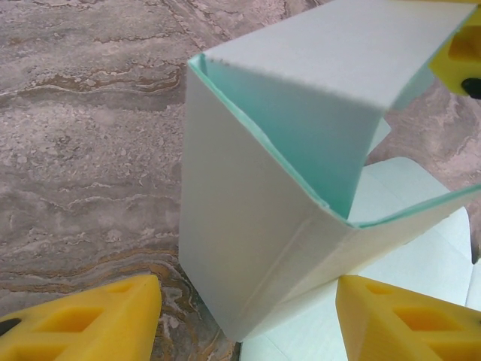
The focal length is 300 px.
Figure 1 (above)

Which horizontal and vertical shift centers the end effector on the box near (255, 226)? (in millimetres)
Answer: Centering the claw on the box near (255, 226) means moving it 2 mm right and 33 mm up.
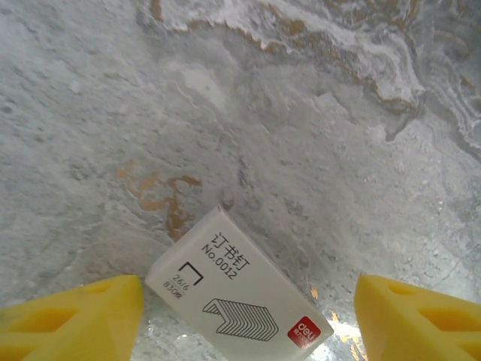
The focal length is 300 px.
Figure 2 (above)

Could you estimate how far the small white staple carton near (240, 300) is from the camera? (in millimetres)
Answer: Looking through the camera, the small white staple carton near (240, 300) is about 85 mm away.
